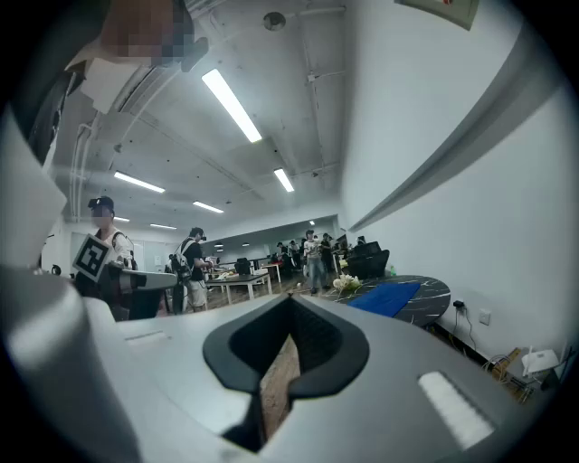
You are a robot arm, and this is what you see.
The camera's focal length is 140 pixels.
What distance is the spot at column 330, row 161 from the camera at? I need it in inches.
It's about 126.3in away.
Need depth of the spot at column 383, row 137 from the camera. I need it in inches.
42.4in from the camera.
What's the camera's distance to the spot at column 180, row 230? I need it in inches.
I'd estimate 198.8in.
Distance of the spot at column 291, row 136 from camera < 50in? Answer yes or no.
No
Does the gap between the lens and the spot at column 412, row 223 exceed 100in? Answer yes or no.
No
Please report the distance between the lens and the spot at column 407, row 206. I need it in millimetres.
About 1226mm from the camera.
